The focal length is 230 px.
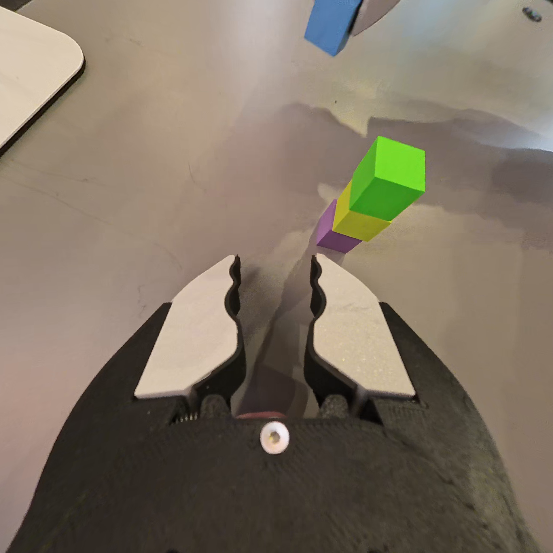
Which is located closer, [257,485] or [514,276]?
[257,485]

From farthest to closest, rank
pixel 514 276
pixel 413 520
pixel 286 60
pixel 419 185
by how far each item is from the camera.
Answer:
pixel 286 60 → pixel 514 276 → pixel 419 185 → pixel 413 520

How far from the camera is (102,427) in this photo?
0.054 m

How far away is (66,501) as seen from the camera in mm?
44

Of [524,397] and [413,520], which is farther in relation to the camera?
[524,397]

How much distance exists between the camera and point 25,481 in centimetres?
10.8

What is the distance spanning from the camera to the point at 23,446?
0.365 ft

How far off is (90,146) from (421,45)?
1.253ft

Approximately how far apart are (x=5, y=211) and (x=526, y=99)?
534 mm

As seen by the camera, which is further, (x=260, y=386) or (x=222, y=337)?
(x=260, y=386)

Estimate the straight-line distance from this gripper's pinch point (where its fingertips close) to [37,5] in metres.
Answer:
0.294

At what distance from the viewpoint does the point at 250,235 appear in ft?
0.548

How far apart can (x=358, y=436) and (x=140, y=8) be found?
1.158 ft

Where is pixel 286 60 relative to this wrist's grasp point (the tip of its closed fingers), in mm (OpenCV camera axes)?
(10, -203, 87)

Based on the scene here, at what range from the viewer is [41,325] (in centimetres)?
12.7

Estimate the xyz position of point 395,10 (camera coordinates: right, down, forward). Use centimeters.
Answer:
(15.2, -33.9, 29.6)

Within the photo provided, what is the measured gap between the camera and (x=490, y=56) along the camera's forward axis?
30.6cm

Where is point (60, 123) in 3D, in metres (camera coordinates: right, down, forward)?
(-0.153, -0.108, 0.164)

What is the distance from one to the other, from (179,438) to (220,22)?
1.104 feet

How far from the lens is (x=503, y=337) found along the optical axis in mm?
181

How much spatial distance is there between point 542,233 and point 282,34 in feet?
1.072

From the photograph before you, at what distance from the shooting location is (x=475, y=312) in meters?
0.184

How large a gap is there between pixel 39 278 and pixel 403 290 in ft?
0.781

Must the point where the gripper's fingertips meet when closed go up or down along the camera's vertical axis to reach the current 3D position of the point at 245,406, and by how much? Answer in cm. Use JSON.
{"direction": "down", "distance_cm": 8.6}

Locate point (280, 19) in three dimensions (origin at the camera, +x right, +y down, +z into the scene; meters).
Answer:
(0.004, -0.273, 0.246)

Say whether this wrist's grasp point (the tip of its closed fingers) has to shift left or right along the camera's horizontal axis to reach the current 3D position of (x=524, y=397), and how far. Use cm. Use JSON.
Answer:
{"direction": "right", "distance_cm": 18.1}

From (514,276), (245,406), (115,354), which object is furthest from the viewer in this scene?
(514,276)
